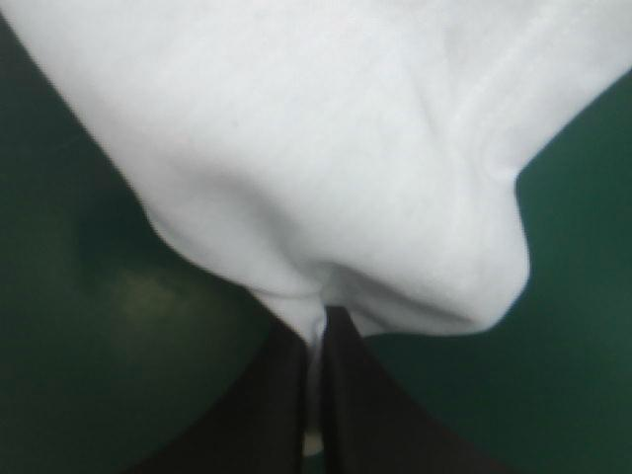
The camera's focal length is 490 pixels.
Question: From where this photo was taken, how far away is the point at (577, 226)? A rough figure will do.
Answer: approx. 5 inches

Question: I'd like the distance from the camera to the point at (112, 293). A rough figure will do.
Answer: approx. 5 inches

Question: What distance is there between the point at (572, 450) and the point at (534, 220)? A rough figure will do.
Answer: approx. 3 inches

Question: From this vantage point, how far off is the point at (534, 220)? A rough figure will do.
Answer: approx. 5 inches

Question: Distance from the point at (577, 226) to the point at (112, 293)? A rough figure will do.
Answer: approx. 4 inches

Question: Does the point at (292, 257) lie beyond 7 inches of the camera?
Answer: no

